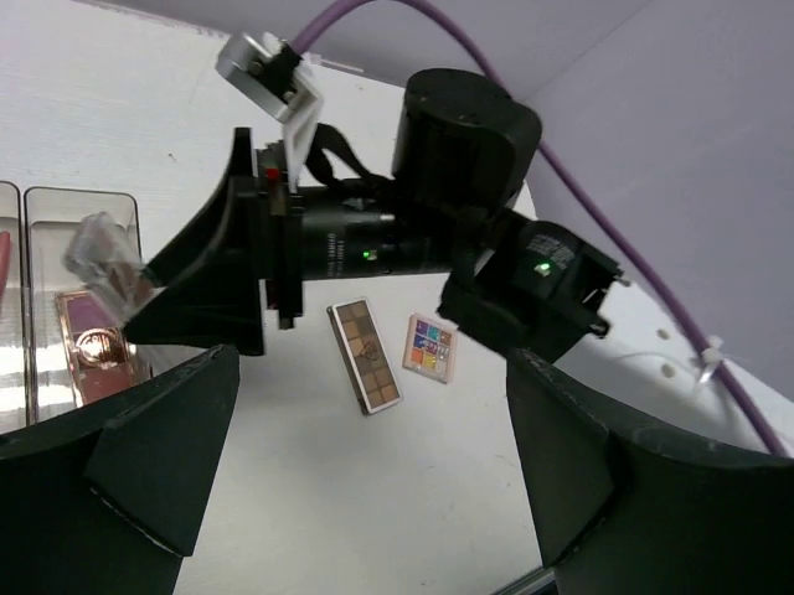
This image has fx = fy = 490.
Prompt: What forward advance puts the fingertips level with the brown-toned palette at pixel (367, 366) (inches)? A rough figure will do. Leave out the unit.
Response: 8

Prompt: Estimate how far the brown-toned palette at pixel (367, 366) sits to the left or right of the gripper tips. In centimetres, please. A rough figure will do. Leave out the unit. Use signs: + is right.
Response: -2

